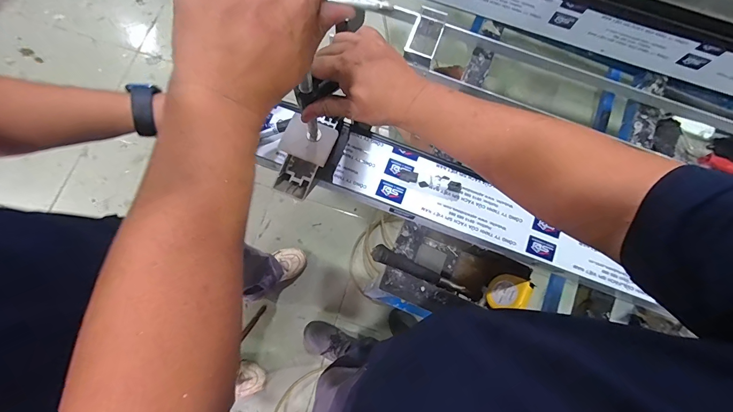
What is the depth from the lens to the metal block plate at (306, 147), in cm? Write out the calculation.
Edges: (283, 132), (331, 152)
Real span parallel to the image plane: about 7.9 cm
Span in pixels = sqrt((331 - 283)^2 + (152 - 132)^2) = 52 px
Focal length: about 360 px
Depth = focal length * real span / span in pixels = 360 * 7.9 / 52 = 54.7 cm
